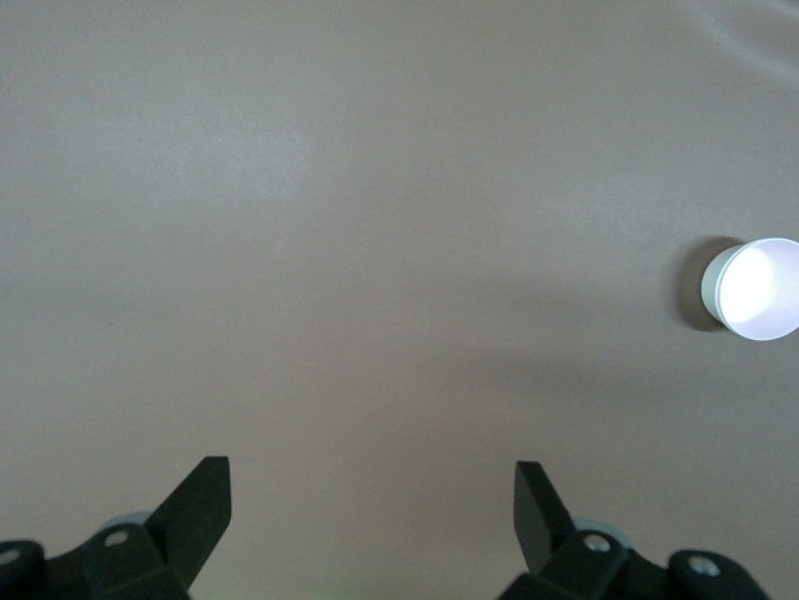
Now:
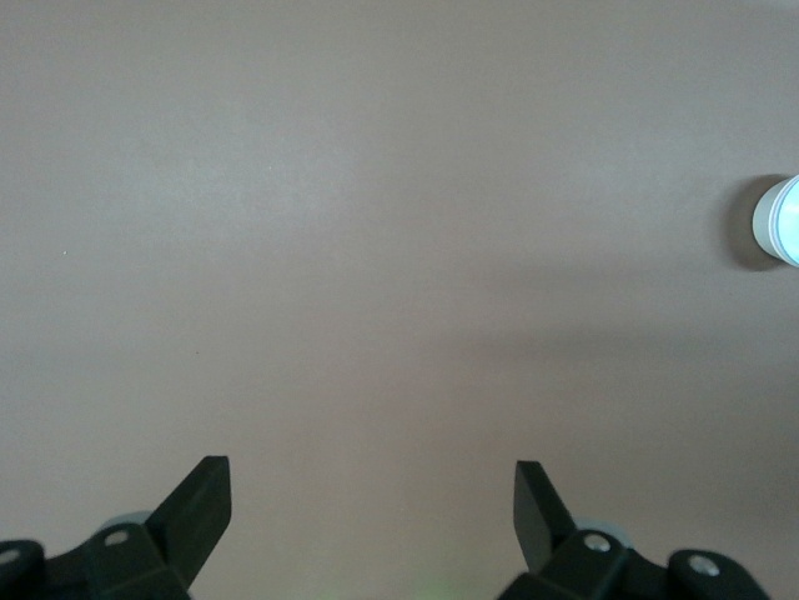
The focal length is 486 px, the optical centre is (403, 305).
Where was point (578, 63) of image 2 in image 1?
[559, 90]
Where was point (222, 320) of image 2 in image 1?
[144, 294]
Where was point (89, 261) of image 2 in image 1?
out of view
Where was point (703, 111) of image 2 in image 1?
[673, 163]
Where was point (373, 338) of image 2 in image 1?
[304, 338]
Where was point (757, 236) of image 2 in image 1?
[703, 296]
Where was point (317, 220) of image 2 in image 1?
[263, 205]
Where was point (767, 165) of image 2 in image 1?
[726, 228]
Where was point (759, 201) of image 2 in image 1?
[711, 263]
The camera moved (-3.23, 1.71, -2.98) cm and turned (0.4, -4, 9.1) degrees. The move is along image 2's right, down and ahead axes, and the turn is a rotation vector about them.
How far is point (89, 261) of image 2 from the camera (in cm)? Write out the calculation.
In image 1: out of view, so can't triangulate
Estimated depth ≈ 61.3 cm
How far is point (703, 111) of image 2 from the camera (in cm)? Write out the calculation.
In image 1: (673, 163)
Lens distortion: small
Without the rotation = (673, 163) rotated by (-0.4, 4, -9.1) degrees = (691, 116)
Shift in x = 691 − 703 = -12 px
Pixels from centre = 691 − 403 = 288 px
Depth = (focal length × move right − pixels from centre × move ahead) ÷ shift = (486 × (-3.23) − 288 × (-2.98)) ÷ (-12) = (-1569.78 − (-858.24)) ÷ (-12) = -711.54 ÷ (-12) = 59.3 cm
